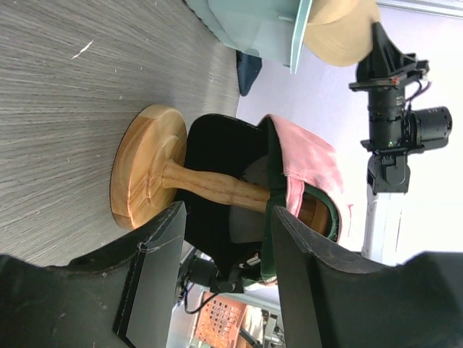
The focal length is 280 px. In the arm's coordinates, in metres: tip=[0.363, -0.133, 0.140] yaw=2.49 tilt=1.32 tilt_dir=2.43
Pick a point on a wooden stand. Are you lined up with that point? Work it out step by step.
Wooden stand: at (145, 170)
Where the gripper would land if lowered vertically: (18, 157)
Offset right in the image ~ 0.076 m
Offset up in the image ~ -0.102 m
Image right, in the arm's axes = (cos(yaw), sin(yaw)) = (cos(2.49), sin(2.49)) = (-0.795, 0.606)
Image up, in the arm's axes = (-sin(yaw), cos(yaw)) = (-0.606, -0.795)
Move = offset right * image right + offset up * image up = 0.076 * (-0.795, 0.606) + (-0.102) * (-0.606, -0.795) = (0.001, 0.127) m
Goal = tip + move = (0.363, -0.133) + (0.001, 0.127) = (0.364, -0.006) m
Distance to move = sqrt(0.001**2 + 0.127**2) = 0.127 m
Lined up (within 0.02 m)? 0.127 >= 0.02, so no
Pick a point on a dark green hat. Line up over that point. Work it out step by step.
Dark green hat: at (270, 185)
Where the gripper would land if lowered vertically: (18, 157)
Offset right in the image ~ 0.076 m
Offset up in the image ~ -0.079 m
Image right, in the arm's axes = (cos(yaw), sin(yaw)) = (cos(2.49), sin(2.49)) = (-0.795, 0.606)
Image up, in the arm's axes = (-sin(yaw), cos(yaw)) = (-0.606, -0.795)
Move = offset right * image right + offset up * image up = 0.076 * (-0.795, 0.606) + (-0.079) * (-0.606, -0.795) = (-0.013, 0.109) m
Goal = tip + move = (0.363, -0.133) + (-0.013, 0.109) = (0.350, -0.024) m
Distance to move = sqrt((-0.013)**2 + 0.109**2) = 0.110 m
Lined up before the move (within 0.02 m)? 0.110 >= 0.02, so no
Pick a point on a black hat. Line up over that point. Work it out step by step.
Black hat: at (217, 156)
Where the gripper would land if lowered vertically: (18, 157)
Offset right in the image ~ 0.168 m
Offset up in the image ~ -0.169 m
Image right, in the arm's axes = (cos(yaw), sin(yaw)) = (cos(2.49), sin(2.49)) = (-0.795, 0.606)
Image up, in the arm's axes = (-sin(yaw), cos(yaw)) = (-0.606, -0.795)
Move = offset right * image right + offset up * image up = 0.168 * (-0.795, 0.606) + (-0.169) * (-0.606, -0.795) = (-0.031, 0.236) m
Goal = tip + move = (0.363, -0.133) + (-0.031, 0.236) = (0.332, 0.103) m
Distance to move = sqrt((-0.031)**2 + 0.236**2) = 0.238 m
Lined up before the move (within 0.02 m)? 0.238 >= 0.02, so no
